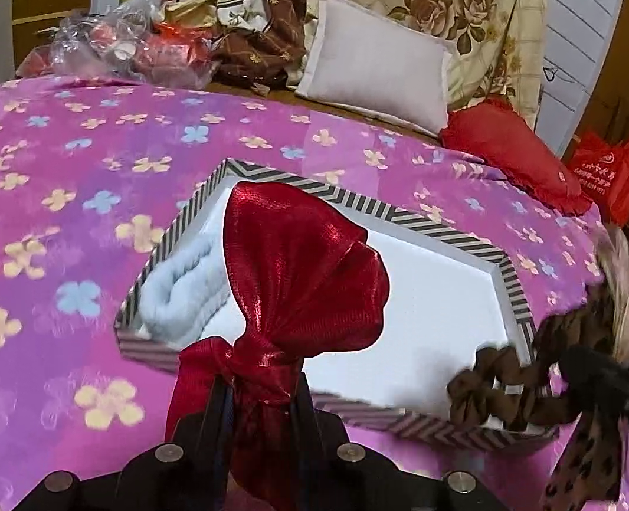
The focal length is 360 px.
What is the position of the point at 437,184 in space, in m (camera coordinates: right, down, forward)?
(0.193, -0.111, 0.537)

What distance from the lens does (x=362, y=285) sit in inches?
4.51

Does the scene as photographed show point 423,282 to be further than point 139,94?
No

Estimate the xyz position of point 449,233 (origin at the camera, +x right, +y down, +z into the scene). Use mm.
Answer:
(149, -26, 379)

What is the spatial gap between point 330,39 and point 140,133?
63.5 cm

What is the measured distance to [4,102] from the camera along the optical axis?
0.411m

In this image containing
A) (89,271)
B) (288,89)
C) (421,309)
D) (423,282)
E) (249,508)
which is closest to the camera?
(249,508)

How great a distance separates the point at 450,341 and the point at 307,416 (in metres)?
0.244

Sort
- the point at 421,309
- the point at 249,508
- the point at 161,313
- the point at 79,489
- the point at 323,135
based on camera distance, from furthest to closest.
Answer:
the point at 323,135
the point at 421,309
the point at 161,313
the point at 249,508
the point at 79,489

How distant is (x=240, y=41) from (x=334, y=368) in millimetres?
808

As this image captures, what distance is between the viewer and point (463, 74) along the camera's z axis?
949 mm

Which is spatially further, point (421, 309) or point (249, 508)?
point (421, 309)

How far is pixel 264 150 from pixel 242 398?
423 mm

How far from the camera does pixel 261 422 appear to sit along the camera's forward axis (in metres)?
0.103

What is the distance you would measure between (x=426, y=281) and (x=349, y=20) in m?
0.839

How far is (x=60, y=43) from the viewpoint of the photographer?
522 mm

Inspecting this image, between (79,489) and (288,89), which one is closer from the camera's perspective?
(79,489)

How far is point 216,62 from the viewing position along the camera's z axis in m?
0.769

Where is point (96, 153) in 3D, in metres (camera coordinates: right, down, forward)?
(-0.268, -0.136, 0.386)

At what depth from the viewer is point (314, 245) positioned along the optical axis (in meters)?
0.109

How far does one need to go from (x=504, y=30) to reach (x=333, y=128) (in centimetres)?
72.5

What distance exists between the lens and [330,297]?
109mm

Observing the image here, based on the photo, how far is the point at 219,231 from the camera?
1.049 ft
